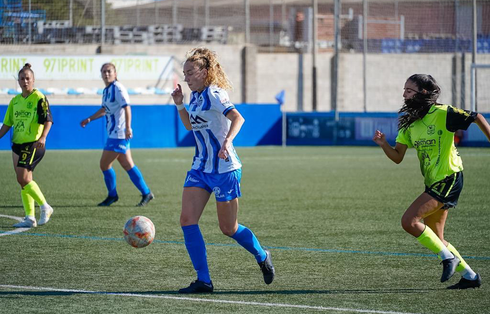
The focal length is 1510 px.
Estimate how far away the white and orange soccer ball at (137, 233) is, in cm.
1343.7
